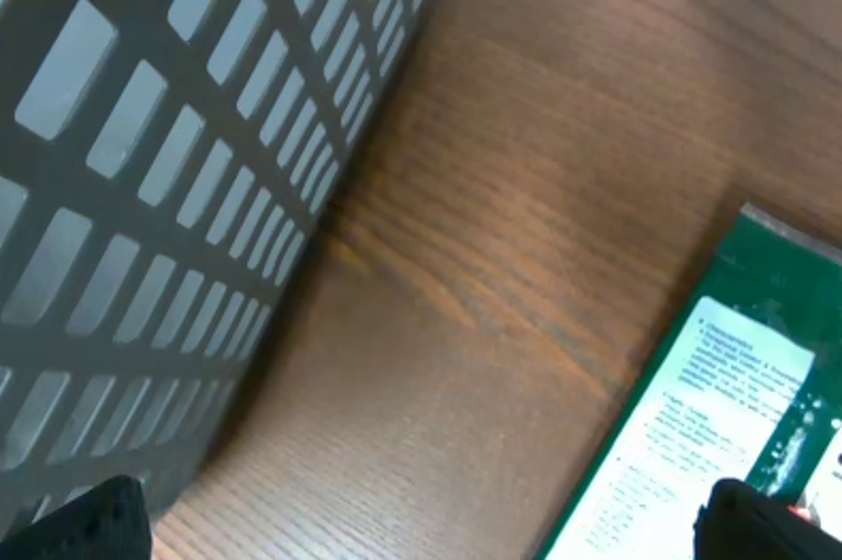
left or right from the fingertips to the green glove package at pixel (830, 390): right
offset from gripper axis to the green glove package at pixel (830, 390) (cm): right by 17, down by 9
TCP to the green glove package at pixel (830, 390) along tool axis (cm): 16
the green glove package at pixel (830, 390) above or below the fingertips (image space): above
